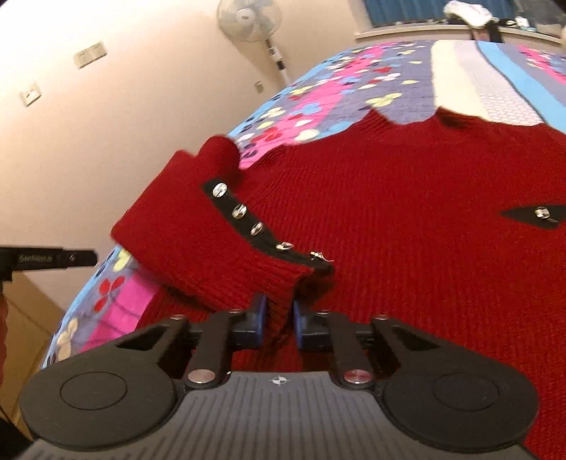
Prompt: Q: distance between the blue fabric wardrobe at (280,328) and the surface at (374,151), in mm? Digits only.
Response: Not in this picture.

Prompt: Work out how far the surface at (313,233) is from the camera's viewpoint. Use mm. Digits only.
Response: 210

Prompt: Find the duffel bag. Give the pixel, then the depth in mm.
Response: Not in frame.

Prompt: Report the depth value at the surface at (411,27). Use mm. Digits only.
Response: 1199

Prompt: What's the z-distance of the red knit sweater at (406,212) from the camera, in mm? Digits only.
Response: 187

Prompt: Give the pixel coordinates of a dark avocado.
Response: Not in the image.

